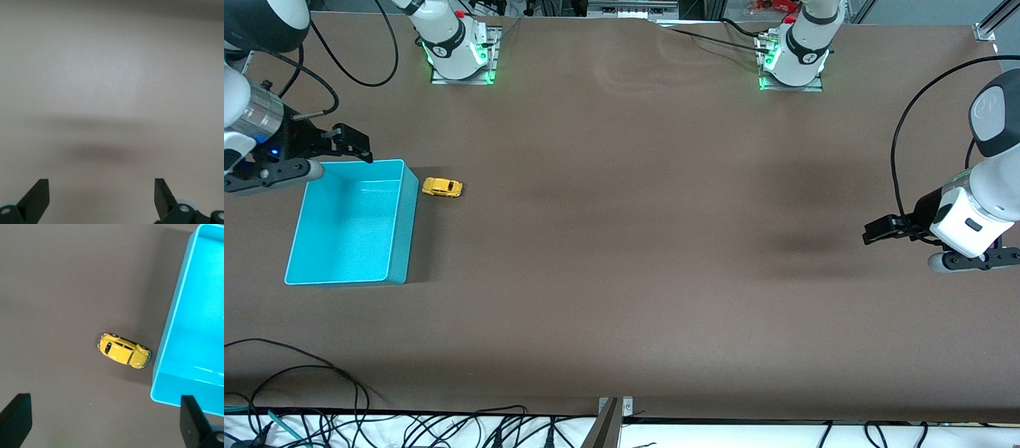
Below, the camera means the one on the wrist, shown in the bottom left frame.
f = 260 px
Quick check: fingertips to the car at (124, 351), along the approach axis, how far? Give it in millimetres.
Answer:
roughly 348 mm
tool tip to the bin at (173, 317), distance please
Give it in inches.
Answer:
roughly 10.9 in
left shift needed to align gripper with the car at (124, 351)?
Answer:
no
